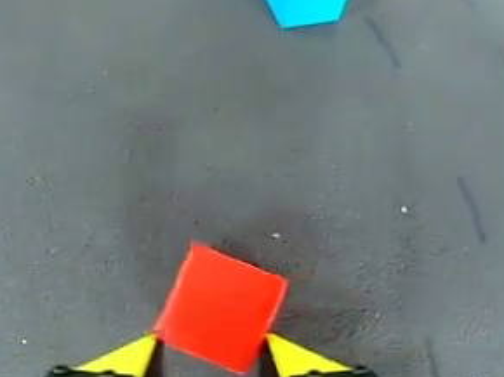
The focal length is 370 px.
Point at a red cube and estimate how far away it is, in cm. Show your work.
Pixel: (223, 301)
Endpoints: (172, 289), (268, 329)
Size in the image = sqrt((268 - 172)^2 + (329 - 289)^2) = 104 px
Actual size: about 2.8 cm
Distance from the camera = focal length * actual size / size in the image = 370 * 2.8 / 104 = 10.0 cm
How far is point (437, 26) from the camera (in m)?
0.157
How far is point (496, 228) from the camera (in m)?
0.134
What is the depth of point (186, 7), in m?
0.157
